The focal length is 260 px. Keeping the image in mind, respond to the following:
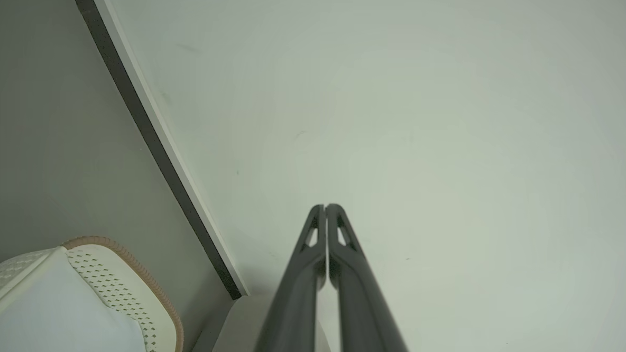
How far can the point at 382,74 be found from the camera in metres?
0.509

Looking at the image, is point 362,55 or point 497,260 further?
point 497,260

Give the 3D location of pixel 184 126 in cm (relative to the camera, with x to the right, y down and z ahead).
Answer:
(-29.8, -11.5, 61.2)

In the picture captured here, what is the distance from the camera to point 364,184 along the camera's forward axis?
2.051 ft

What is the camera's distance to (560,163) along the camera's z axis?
0.536m

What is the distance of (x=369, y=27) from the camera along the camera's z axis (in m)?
0.475

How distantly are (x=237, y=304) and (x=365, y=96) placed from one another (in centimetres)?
64.1

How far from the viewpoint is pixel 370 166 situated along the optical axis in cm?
60.2

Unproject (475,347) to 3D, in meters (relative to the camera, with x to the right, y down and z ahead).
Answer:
(0.604, 0.637, 0.881)

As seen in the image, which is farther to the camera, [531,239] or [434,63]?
[531,239]

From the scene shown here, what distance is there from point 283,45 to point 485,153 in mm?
478

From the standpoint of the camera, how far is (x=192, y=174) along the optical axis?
26.49 inches

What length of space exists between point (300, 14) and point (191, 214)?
1.871ft

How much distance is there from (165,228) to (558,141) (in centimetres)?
92.8

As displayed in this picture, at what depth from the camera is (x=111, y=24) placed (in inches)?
20.14

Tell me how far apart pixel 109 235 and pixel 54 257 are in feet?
0.854

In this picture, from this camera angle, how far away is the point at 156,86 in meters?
0.574

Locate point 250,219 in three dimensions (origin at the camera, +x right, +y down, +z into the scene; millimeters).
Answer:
(-172, 121, 720)

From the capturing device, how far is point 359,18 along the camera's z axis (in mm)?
470

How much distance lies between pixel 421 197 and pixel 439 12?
1.258 feet
